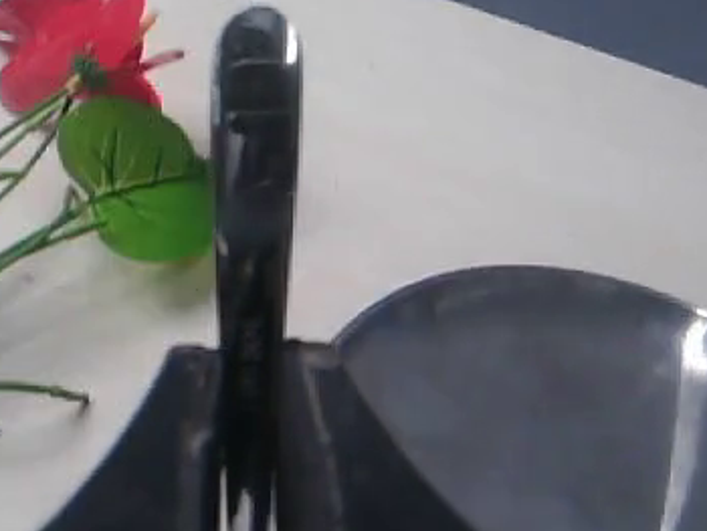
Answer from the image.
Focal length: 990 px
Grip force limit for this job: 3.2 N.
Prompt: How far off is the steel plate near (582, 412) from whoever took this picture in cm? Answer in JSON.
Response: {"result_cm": 40.1}

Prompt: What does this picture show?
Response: A dark gripper and a long shiny utensil are seen over a pale surface, with a grey plate on the right and a red flower with a green leaf on the left.

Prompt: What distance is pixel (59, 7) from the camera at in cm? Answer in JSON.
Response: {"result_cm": 42.0}

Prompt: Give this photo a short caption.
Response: Shiny utensil, grey plate and red flower

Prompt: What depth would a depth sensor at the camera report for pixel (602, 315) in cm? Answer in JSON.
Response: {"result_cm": 43.1}

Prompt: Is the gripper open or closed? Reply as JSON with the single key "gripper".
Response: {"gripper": "closed"}

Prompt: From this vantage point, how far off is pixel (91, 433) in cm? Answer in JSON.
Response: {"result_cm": 34.2}

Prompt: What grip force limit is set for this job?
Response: 3.2 N

